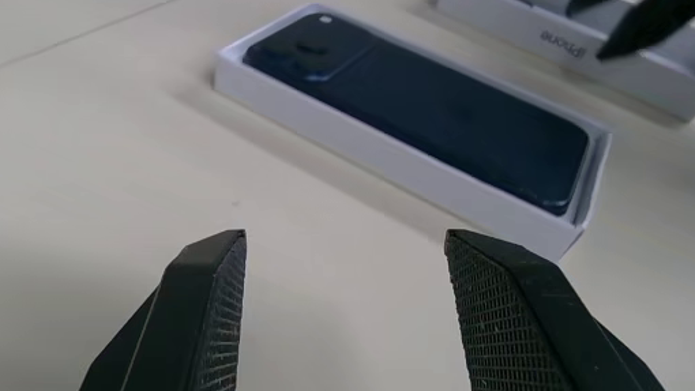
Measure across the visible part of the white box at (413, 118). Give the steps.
Real span ≈ 17.5 cm
Endpoints: (238, 39), (594, 201)
Span in the image = √((594 - 238)² + (201 - 39)²) = 391 px
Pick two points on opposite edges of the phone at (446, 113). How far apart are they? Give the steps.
Real span ≈ 15.6 cm
Endpoints: (273, 34), (578, 175)
Span in the image = √((578 - 273)² + (175 - 34)²) = 336 px
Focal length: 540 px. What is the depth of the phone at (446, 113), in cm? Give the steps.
Depth = focal length · real span / span in the image = 540 · 15.6 / 336 = 25.1 cm
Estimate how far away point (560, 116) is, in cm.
26.4
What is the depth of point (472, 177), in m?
0.214
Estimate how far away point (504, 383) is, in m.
0.075
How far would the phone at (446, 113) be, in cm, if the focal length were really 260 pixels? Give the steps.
Depth = focal length · real span / span in the image = 260 · 15.6 / 336 = 12.1 cm
